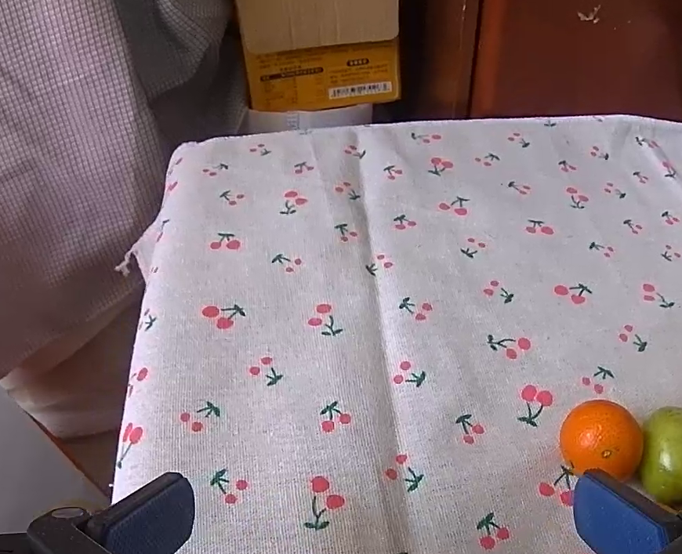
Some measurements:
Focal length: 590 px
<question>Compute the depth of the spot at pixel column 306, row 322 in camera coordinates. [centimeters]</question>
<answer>24 centimeters.</answer>
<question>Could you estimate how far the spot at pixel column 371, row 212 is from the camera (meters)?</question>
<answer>0.29 meters.</answer>
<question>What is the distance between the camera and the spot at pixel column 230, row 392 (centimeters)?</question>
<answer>21 centimeters.</answer>
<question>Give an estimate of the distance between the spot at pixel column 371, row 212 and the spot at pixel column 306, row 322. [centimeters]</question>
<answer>8 centimeters.</answer>
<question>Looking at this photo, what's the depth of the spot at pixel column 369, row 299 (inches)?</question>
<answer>10 inches.</answer>
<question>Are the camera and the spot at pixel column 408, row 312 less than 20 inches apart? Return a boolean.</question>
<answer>True</answer>
